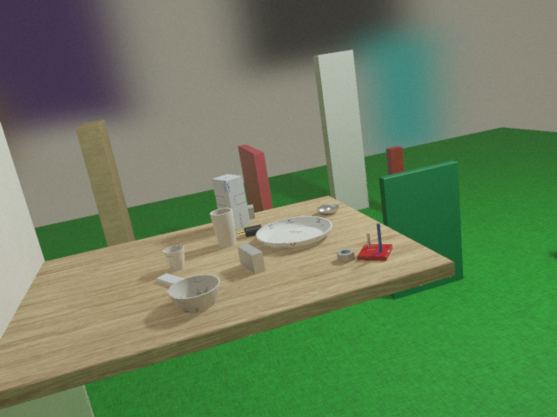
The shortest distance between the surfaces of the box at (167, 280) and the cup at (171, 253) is 2.6 centimeters.
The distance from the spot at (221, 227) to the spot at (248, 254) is 18.2 centimeters.
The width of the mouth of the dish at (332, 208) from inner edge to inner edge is 6.1 centimeters.
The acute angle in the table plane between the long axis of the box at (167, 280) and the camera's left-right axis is 41°.
